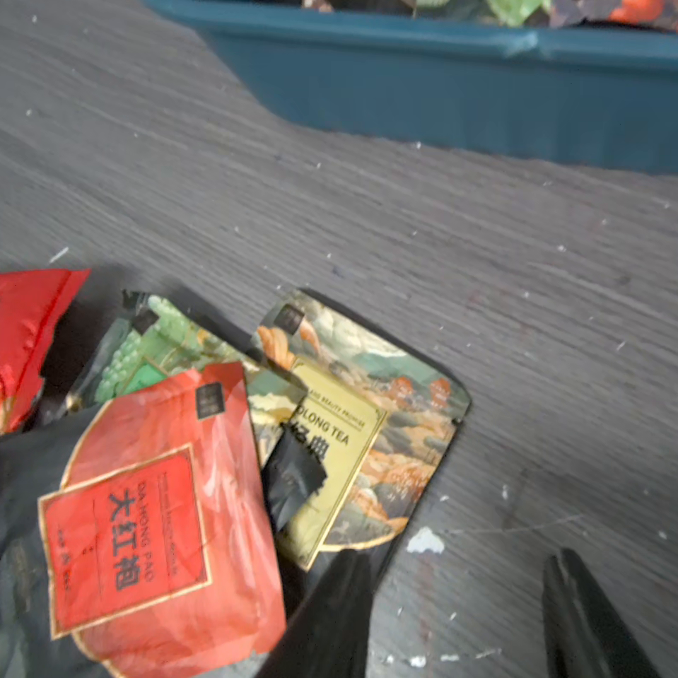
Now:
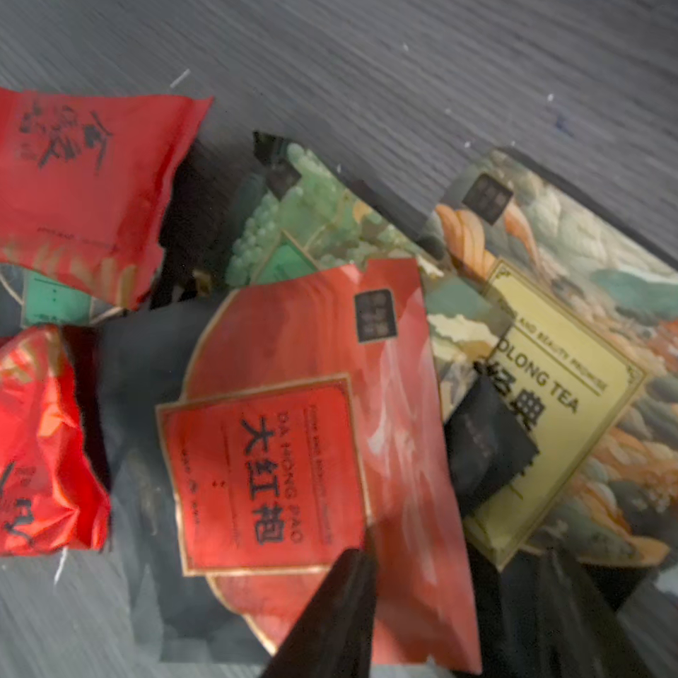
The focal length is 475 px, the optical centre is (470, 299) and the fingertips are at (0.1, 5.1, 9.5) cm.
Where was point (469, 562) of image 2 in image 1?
[278, 563]
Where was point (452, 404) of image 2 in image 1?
[266, 453]
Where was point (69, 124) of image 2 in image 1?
out of view
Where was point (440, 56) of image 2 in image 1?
[259, 234]
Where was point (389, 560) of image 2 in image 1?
[218, 574]
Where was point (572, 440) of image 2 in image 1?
[346, 464]
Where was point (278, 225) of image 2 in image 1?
[139, 352]
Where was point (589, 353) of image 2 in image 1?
[353, 405]
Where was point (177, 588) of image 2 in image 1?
[45, 654]
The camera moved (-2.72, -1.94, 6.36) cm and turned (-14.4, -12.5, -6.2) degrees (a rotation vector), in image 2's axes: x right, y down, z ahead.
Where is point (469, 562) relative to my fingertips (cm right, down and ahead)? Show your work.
Match in image 1: (278, 563)
Lens distortion: small
With the camera's turn undone = (278, 563) rotated by (14.4, 12.5, 6.2) degrees = (385, 399)
Parallax in y = 399 - 562 = -163 px
Pixels from centre = 399 - 299 = 100 px
Depth = (focal length × move down - pixels from centre × move ahead) / parallax = (475 × (-1.94) - 100 × 6.36) / (-163) = (-921.5 - 636) / (-163) = -1557.5 / (-163) = 9.6 cm
Right of the camera ≈ 0.0 cm
Down from the camera ≈ 4.9 cm
Offset = (right, down, depth) - fingertips = (0.0, 4.9, 9.6) - (0.1, 5.1, 9.5) = (-0.1, -0.2, 0.1) cm
Between the fingers? yes
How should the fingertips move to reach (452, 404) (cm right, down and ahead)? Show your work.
Match in image 1: (266, 453)
Lens distortion: small, but non-square pixels can throw off triangulation
Depth by eye ≈ 9.0 cm
Right of the camera ≈ -0.3 cm
Down from the camera ≈ 1.8 cm
Offset = (right, down, depth) - fingertips = (-0.3, 1.8, 9.0) - (0.1, 5.1, 9.5) = (-0.4, -3.3, -0.5) cm
Between the fingers? no
